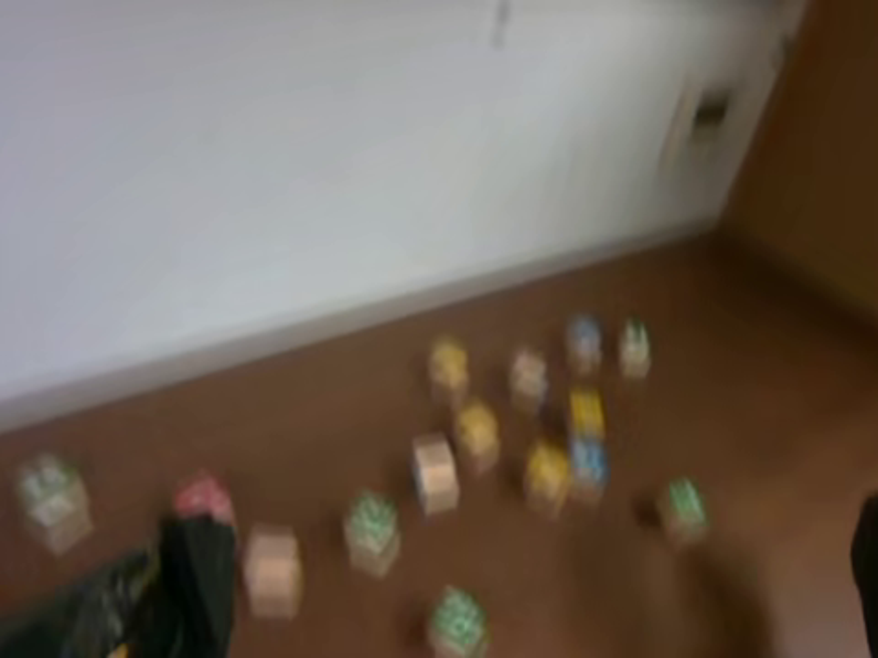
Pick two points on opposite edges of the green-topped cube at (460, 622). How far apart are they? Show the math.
Physical size ~ 4.1 cm
Endpoints: (430, 622), (483, 622)
Apparent size = 483 - 430 = 53 px
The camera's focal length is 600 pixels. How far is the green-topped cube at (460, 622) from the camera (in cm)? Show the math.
Depth = focal length * physical size / apparent size = 600 * 4.1 / 53 = 46.4 cm
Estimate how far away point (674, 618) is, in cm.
49.3
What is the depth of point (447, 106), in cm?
61.7
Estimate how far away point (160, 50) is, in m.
0.437
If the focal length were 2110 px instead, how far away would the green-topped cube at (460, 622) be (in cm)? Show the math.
Depth = focal length * physical size / apparent size = 2110 * 4.1 / 53 = 163.2 cm
